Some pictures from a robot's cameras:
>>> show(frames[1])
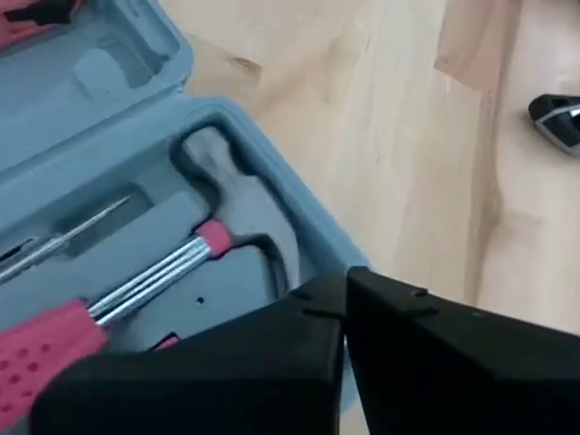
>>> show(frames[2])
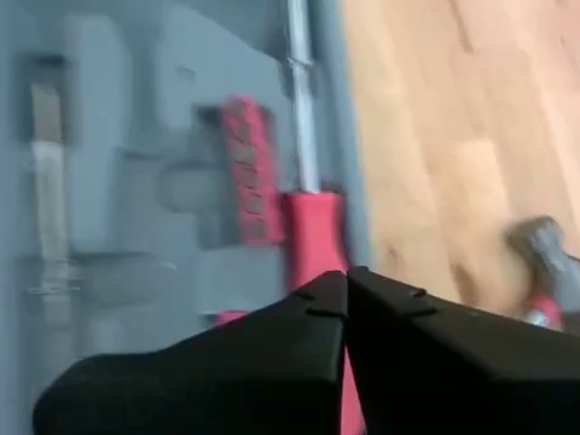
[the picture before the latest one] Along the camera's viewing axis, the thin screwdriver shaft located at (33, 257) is 5.1 inches out.
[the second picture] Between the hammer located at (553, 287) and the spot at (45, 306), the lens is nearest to the spot at (45, 306).
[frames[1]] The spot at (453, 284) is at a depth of 7.3 inches.
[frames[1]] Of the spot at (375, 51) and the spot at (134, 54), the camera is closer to the spot at (134, 54).
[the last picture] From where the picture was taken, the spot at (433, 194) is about 7.2 inches away.
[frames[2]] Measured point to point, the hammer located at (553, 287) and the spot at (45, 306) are 8.3 inches apart.
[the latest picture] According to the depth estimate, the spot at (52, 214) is 5.3 inches from the camera.
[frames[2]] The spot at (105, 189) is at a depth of 5.5 inches.
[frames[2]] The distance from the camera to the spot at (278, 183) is 5.8 inches.
